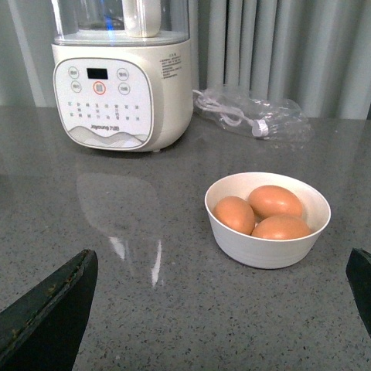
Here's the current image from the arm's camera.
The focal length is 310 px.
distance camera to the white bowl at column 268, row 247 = 253 millimeters.
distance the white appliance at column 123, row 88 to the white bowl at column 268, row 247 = 294 millimeters.
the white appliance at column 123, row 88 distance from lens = 423 millimeters.
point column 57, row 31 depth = 438 millimeters.
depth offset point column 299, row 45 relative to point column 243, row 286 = 362 millimeters.
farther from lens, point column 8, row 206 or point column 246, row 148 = Point column 246, row 148.
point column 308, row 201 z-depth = 314 millimeters.
